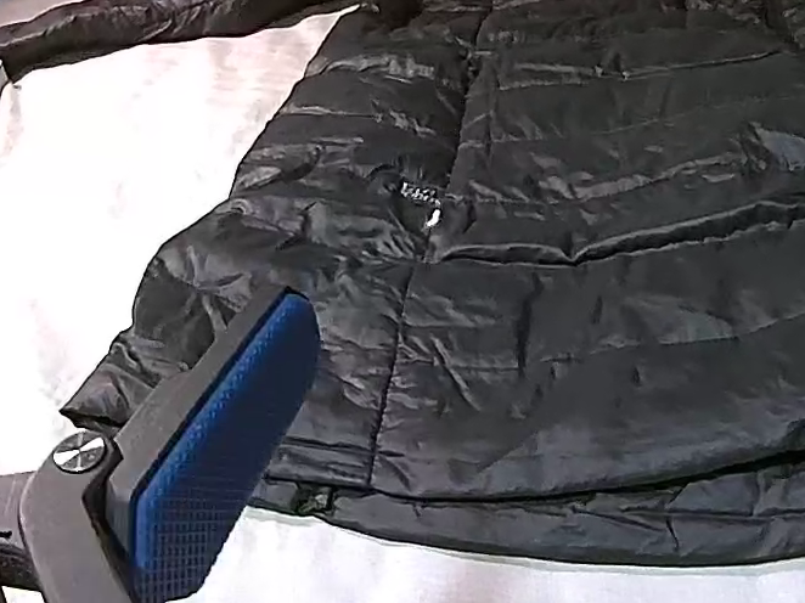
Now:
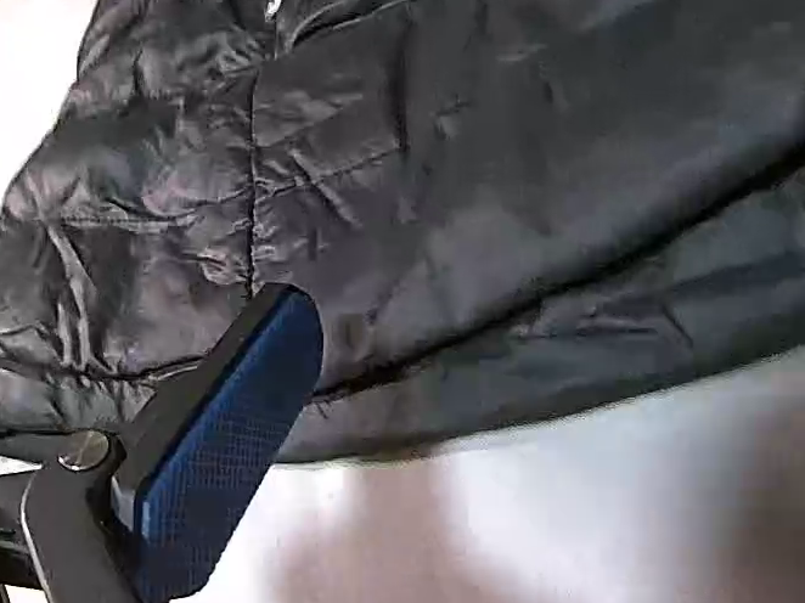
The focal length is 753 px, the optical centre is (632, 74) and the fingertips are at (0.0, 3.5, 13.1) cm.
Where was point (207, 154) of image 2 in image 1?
[361, 310]
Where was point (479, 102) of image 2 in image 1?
[585, 363]
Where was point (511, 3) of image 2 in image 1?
[619, 303]
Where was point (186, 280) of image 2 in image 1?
[328, 391]
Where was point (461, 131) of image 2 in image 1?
[567, 376]
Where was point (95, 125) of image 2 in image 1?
[260, 239]
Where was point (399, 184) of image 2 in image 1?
[514, 392]
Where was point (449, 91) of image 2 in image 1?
[563, 347]
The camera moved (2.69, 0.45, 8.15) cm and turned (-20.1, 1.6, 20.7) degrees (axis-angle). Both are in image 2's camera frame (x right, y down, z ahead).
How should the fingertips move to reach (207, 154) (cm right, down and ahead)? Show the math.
In image 1: (361, 310)
Lens distortion: too large to triangulate
Depth by eye ≈ 16.2 cm
Right of the camera ≈ -10.4 cm
Down from the camera ≈ 2.0 cm
From the fingertips = (right, down, depth) − fingertips = (-10.4, 2.0, 16.2) − (0.0, 3.5, 13.1) = (-10.4, -1.5, 3.1) cm
Between the fingers? no
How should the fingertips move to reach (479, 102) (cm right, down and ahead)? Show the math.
In image 1: (585, 363)
Lens distortion: small
With the camera's turn undone = (585, 363) rotated by (20.1, -1.6, -20.7) degrees = (621, 93)
Disparity in x = 621 − 479 = 142 px
Pixels from centre = 621 − 632 = -11 px
Depth = (focal length × move right − pixels from centre × move ahead) ÷ disparity = (753 × 2.69 − (-11) × 8.15) ÷ 142 = (2025.57 − (-89.65)) ÷ 142 = 2115.22 ÷ 142 = 14.9 cm
Right of the camera = (x − centre x) × depth ÷ focal length = (479 − 632) × 14.9 ÷ 753 = -3.0 cm
Down from the camera = (y − centre y) × depth ÷ focal length = (102 − 74) × 14.9 ÷ 753 = 0.6 cm
From the fingertips = (right, down, depth) − fingertips = (-3.0, 0.6, 14.9) − (0.0, 3.5, 13.1) = (-3.0, -2.9, 1.8) cm
Between the fingers? no
